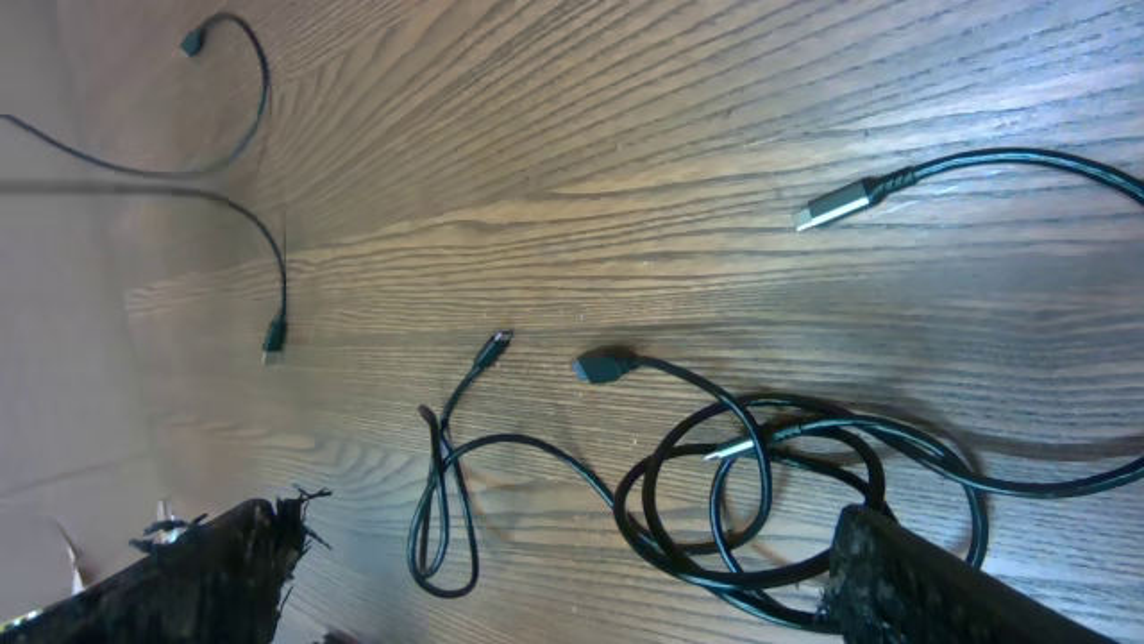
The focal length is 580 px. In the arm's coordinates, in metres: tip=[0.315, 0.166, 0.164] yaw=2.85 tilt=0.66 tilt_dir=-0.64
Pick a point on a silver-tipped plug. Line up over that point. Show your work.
Silver-tipped plug: at (832, 206)
Spot straight below the gripper: (825, 330)
Offset right in the picture ≈ 0.000 m
Offset up in the picture ≈ 0.049 m
Picture right, in the arm's axes = (cos(yaw), sin(yaw)) = (cos(2.85), sin(2.85)) = (-0.958, 0.287)
Picture up, in the arm's axes = (-sin(yaw), cos(yaw)) = (-0.287, -0.958)
Move = offset right * picture right + offset up * picture up = 0.000 * (-0.958, 0.287) + 0.049 * (-0.287, -0.958) = (-0.014, -0.047) m
Target = tip + move = (0.315, 0.166) + (-0.014, -0.047) = (0.301, 0.119) m
Length of the move = sqrt((-0.014)^2 + (-0.047)^2) = 0.049 m
Lined up before the move (within 0.02 m)? 0.049 >= 0.02, so no
